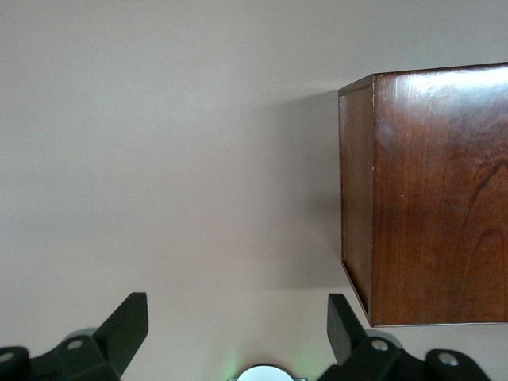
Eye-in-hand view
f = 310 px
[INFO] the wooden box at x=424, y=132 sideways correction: right: 8.4 inches
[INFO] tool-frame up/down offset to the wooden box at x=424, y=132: up: 4.6 inches
